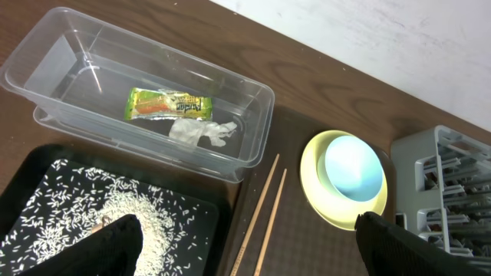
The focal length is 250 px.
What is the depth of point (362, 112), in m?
0.559
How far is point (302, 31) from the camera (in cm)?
55.6
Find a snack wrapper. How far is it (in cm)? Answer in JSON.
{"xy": [163, 103], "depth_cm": 40.9}
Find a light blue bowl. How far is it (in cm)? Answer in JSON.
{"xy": [354, 165], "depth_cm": 47.7}
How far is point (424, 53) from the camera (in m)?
0.523
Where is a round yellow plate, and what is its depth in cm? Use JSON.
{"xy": [340, 210], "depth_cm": 44.9}
